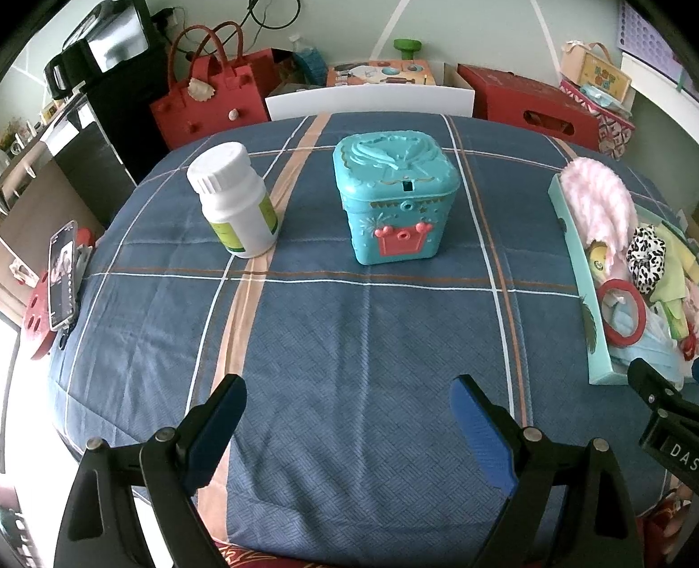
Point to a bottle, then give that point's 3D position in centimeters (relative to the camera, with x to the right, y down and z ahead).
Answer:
(235, 200), at (-8.7, -6.6, 19.5)

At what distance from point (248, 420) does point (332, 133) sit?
0.376 meters

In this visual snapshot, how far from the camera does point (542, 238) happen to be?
0.728ft

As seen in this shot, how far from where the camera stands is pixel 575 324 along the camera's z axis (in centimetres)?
17.1

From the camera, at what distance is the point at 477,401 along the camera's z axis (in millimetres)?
80

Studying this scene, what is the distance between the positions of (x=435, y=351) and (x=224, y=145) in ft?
0.745

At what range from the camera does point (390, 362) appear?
178mm

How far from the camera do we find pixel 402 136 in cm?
18.1

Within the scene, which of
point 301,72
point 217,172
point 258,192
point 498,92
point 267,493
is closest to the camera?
point 267,493

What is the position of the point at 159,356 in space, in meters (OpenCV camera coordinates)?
(-0.170, 0.062, 0.198)

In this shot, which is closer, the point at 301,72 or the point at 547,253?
the point at 547,253

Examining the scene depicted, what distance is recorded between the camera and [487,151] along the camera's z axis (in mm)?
311

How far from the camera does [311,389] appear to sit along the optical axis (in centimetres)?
17.3

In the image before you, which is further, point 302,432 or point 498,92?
point 498,92

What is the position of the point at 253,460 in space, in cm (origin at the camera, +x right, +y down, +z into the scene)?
(-6.4, 11.6, 14.7)

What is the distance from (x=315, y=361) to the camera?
0.604ft

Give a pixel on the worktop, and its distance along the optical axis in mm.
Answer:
[347,330], 195 mm

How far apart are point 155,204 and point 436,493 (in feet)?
1.546

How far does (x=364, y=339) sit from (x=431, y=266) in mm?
82
